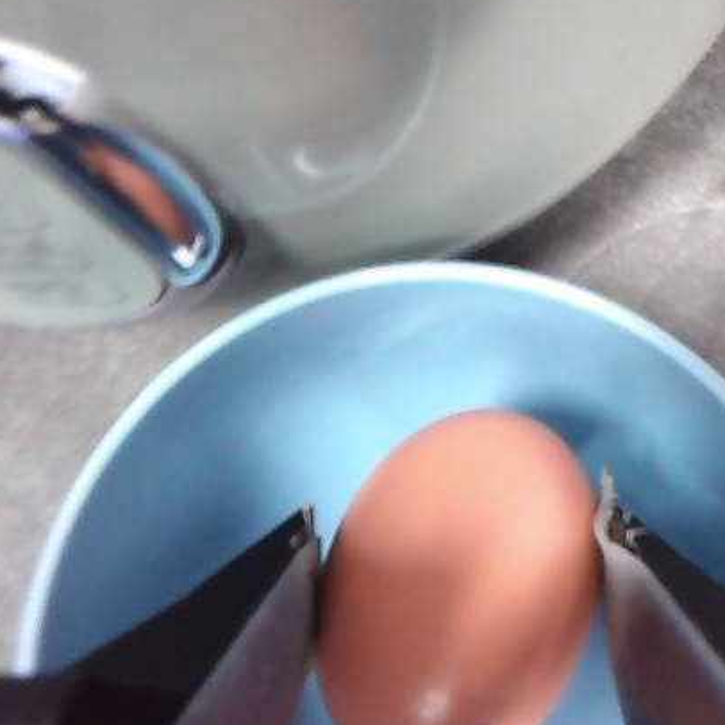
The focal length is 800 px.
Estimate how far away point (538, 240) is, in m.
0.189
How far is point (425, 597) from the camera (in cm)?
11.0
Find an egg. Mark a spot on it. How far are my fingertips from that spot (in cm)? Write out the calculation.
Where the fingertips would meet: at (460, 528), depth ~ 13.4 cm
Egg: at (465, 566), depth ~ 11.1 cm
Ahead = object depth - fingertip depth = 11.1 - 13.4 = -2.3 cm
Right of the fingertips ~ 0.1 cm
Down from the fingertips ~ 0.1 cm
Straight-line distance = sqrt(ahead**2 + right**2 + down**2) = sqrt((-2.3)**2 + 0.1**2 + 0.1**2) = 2.3 cm
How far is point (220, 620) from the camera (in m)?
0.092
